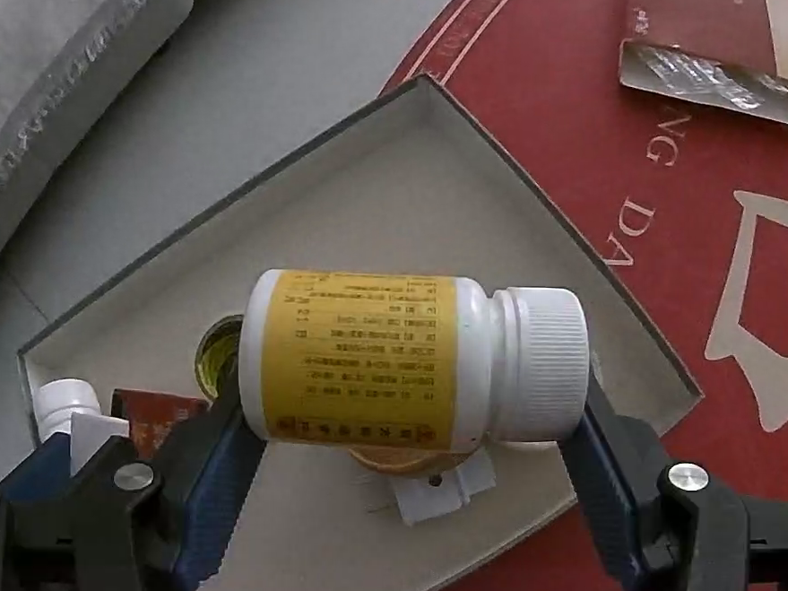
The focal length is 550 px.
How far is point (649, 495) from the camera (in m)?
0.07
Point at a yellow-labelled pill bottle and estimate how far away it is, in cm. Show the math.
Pixel: (343, 358)
Edge pixels: (408, 446), (419, 275)
Apparent span = sqrt((419 - 408)^2 + (446 - 275)^2) = 171 px
True span ≈ 3.1 cm
Distance = focal length * true span / apparent span = 550 * 3.1 / 171 = 10.0 cm
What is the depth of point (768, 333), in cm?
22.7
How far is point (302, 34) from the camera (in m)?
1.02
